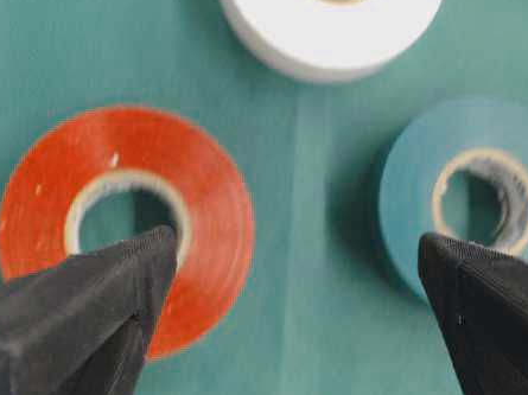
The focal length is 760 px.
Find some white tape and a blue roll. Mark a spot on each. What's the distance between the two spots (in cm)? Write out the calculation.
White tape: pixel (313, 36), depth: about 24.1 cm
Blue roll: pixel (490, 138), depth: about 24.9 cm
Offset in the image plane: about 6.7 cm
Depth offset = 24.9 - 24.1 = 0.8 cm
Total distance = sqrt(offset in the image plane^2 + depth offset^2) = sqrt(6.7^2 + 0.8^2) = 6.7 cm
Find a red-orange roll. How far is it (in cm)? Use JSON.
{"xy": [102, 152], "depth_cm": 22.5}
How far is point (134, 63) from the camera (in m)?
0.247
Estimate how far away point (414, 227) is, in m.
0.241
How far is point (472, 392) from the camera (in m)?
0.127
